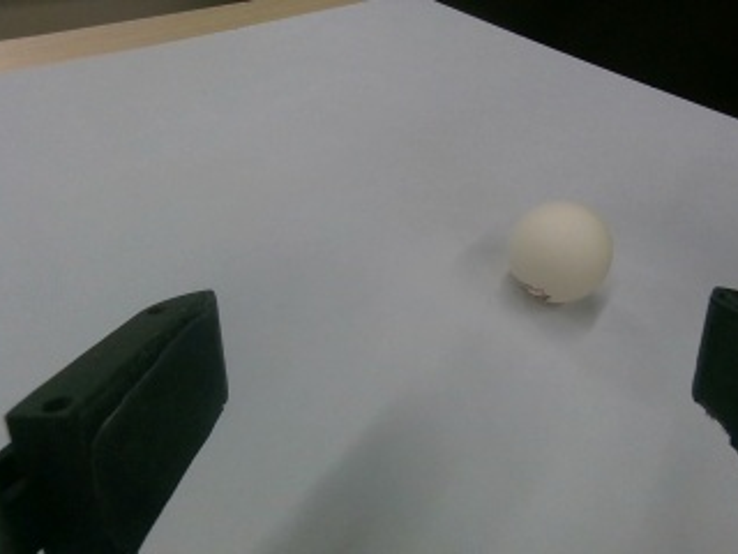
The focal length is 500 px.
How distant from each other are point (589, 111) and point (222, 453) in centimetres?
31.2

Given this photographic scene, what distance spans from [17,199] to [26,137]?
5.1 cm

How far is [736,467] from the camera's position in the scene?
0.155m

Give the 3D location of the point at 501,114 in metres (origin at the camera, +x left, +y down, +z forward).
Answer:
(-0.086, -0.105, 0.318)

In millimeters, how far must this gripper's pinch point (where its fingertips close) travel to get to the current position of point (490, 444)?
66

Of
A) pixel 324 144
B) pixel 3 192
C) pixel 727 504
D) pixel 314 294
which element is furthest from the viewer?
pixel 324 144

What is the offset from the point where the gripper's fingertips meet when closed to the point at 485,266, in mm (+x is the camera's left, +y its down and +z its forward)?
(-32, -12, 102)

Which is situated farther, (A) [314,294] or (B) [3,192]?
(B) [3,192]

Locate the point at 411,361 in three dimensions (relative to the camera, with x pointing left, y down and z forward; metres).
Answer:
(-0.015, 0.030, 0.177)

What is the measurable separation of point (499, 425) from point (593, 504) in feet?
0.116

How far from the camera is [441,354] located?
18.0cm

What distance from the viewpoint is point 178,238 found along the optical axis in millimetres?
213

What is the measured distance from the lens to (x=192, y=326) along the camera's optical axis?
0.250 feet

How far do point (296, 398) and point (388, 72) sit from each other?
0.845 feet

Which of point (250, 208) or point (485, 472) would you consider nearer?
point (485, 472)

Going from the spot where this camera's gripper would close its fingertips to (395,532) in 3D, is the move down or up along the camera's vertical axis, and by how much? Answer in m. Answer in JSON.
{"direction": "down", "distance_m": 0.062}

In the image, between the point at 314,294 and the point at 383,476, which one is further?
the point at 314,294

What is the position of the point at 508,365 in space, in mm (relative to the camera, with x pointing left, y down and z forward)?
(-51, 32, 178)

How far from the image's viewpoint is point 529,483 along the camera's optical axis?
14.8 cm

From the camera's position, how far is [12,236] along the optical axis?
20.6cm

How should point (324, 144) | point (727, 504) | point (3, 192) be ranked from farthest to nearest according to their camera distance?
1. point (324, 144)
2. point (3, 192)
3. point (727, 504)

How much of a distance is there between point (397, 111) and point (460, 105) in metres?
0.045

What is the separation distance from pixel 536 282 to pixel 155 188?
17.3 centimetres

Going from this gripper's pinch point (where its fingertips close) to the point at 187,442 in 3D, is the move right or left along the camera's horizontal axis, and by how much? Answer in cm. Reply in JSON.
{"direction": "left", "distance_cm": 4.5}

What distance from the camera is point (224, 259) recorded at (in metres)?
0.206

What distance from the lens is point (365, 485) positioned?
145mm

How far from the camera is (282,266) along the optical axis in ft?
0.675
